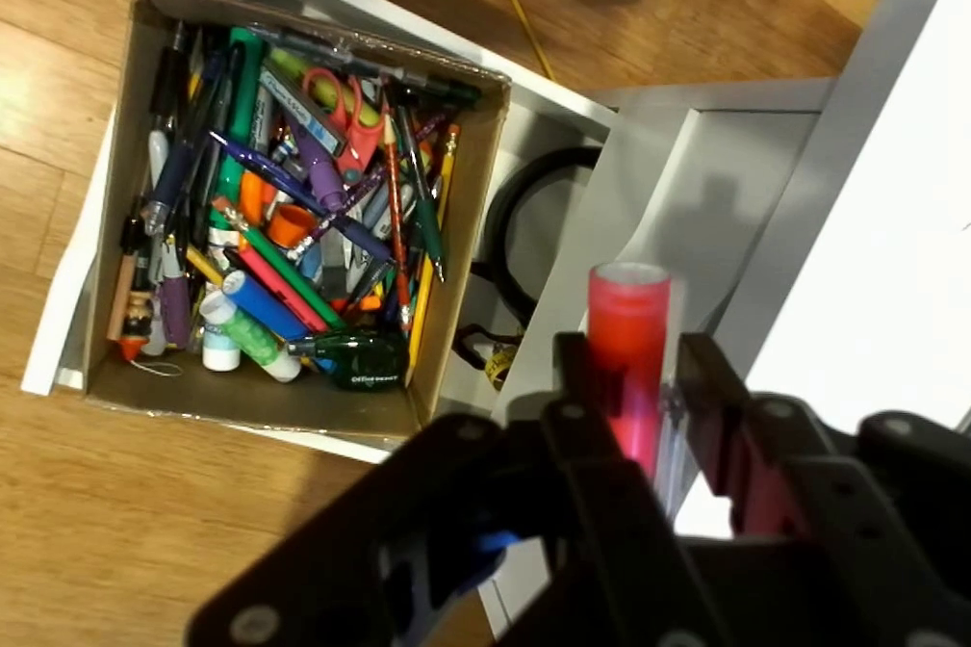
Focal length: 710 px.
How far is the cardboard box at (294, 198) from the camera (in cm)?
42.0
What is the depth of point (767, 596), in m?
0.086
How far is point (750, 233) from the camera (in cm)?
32.9
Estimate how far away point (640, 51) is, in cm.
98.2
